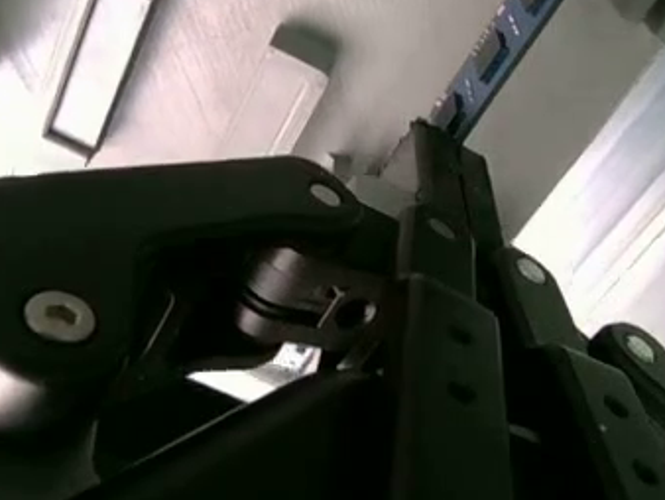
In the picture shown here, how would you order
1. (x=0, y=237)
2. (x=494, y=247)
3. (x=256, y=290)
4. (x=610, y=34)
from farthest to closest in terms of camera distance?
(x=610, y=34)
(x=494, y=247)
(x=256, y=290)
(x=0, y=237)

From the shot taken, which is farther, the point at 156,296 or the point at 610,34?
the point at 610,34

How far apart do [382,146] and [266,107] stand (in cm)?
3.6

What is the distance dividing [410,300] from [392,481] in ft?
0.10

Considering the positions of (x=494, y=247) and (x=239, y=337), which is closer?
(x=239, y=337)

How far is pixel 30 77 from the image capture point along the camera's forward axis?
217mm

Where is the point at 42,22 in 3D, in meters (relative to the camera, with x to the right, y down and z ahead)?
(-0.076, -0.060, 0.208)

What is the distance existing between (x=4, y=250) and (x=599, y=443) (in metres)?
0.07

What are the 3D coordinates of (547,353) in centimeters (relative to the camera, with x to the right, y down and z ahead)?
(2.9, 1.4, 10.4)

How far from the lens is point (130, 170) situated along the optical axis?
0.334 feet

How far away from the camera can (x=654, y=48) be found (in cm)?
19.7

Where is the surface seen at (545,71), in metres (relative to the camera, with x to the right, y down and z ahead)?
(0.057, -0.047, 0.203)

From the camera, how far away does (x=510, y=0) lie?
0.16 meters

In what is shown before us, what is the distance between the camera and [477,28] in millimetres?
198

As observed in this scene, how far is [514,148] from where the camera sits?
0.22 m

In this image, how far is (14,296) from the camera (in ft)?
0.25

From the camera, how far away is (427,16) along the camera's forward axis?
19.8cm

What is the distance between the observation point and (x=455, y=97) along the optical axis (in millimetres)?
164

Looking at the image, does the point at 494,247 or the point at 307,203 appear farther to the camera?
the point at 494,247

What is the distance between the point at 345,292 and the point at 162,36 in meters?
0.12

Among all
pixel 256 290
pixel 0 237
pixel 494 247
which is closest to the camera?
pixel 0 237

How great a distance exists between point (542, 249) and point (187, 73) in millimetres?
117
